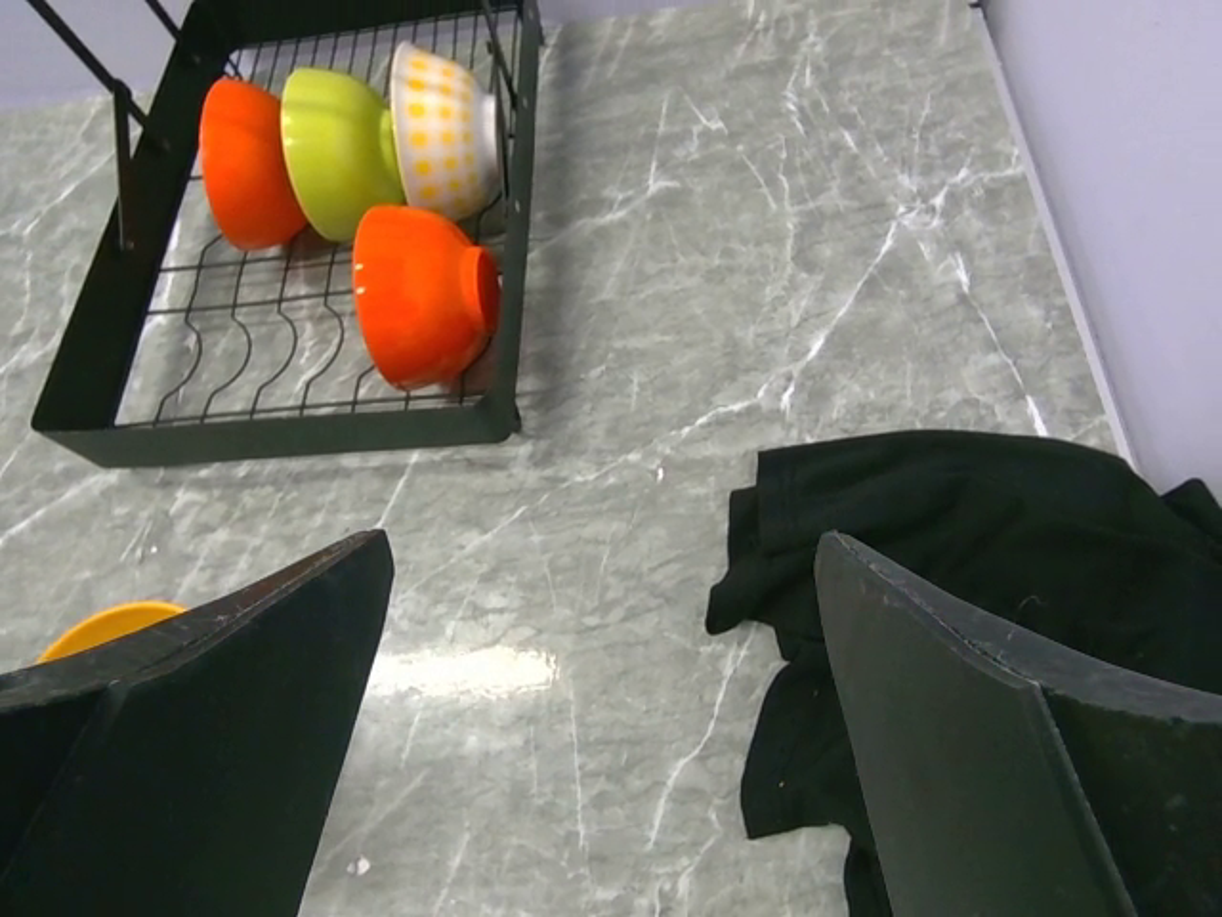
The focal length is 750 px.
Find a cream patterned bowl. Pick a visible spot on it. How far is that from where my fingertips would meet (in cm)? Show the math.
Where the fingertips would meet: at (598, 547), depth ≈ 14.9 cm
Cream patterned bowl: at (447, 148), depth ≈ 45.9 cm
Ahead = object depth - fingertip depth = 45.9 - 14.9 = 31.0 cm
Right of the fingertips ≈ -10.4 cm
Down from the fingertips ≈ -20.7 cm
Total distance = √(ahead² + right² + down²) = √(31.0² + (-10.4)² + (-20.7)²) = 38.7 cm
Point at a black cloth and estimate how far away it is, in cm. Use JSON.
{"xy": [1045, 533], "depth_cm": 37.7}
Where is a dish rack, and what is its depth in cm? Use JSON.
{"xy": [205, 352], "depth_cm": 53.0}
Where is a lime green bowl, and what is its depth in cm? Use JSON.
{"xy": [337, 128], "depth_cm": 47.0}
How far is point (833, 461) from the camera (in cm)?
42.7
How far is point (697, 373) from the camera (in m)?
0.479
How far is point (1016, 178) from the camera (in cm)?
50.8
